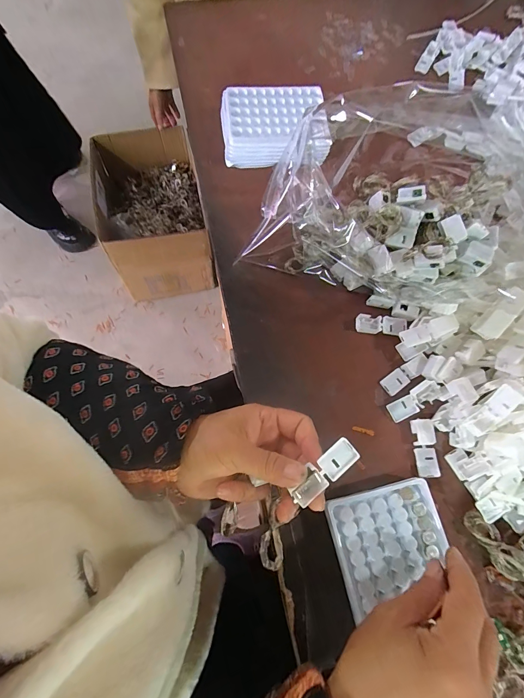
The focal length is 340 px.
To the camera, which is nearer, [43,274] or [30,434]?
[30,434]

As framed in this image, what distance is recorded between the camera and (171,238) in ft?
2.88

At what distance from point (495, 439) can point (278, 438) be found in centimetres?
19.9

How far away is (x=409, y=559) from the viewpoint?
0.29m

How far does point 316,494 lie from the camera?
9.42 inches

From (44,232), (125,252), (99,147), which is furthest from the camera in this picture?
(44,232)

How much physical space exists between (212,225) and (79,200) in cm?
110.2

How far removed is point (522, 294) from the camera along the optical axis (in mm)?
323

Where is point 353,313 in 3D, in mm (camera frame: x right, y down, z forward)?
(104, -40, 381)

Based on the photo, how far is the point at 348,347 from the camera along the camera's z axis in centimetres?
37.3

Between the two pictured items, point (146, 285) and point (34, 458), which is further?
point (146, 285)

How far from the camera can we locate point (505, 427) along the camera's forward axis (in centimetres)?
31.7

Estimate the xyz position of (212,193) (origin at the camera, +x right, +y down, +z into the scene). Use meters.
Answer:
(-0.064, -0.200, 0.435)

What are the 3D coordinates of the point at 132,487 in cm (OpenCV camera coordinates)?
(-10.1, 10.8, 26.4)

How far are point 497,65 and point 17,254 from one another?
139.7cm

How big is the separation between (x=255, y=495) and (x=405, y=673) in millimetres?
134

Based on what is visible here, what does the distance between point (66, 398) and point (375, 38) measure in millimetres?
677

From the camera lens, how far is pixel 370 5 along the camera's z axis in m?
0.56

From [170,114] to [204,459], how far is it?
1125mm

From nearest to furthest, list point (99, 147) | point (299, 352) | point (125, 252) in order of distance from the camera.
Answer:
point (299, 352) < point (125, 252) < point (99, 147)

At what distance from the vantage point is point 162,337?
1116 mm

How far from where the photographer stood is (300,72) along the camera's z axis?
0.51 metres
